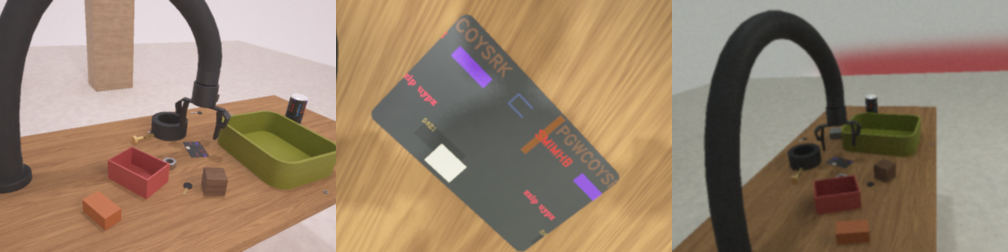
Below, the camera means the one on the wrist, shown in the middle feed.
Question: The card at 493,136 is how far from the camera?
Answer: Around 14.1 cm.

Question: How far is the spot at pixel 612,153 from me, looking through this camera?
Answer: Around 14.3 cm.

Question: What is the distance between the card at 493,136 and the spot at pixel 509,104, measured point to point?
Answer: Around 1.4 cm.

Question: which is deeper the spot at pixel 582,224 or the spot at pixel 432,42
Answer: The spot at pixel 582,224.

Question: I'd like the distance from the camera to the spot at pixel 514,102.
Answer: Around 13.6 cm.

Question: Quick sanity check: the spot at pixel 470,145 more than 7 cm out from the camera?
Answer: Yes.

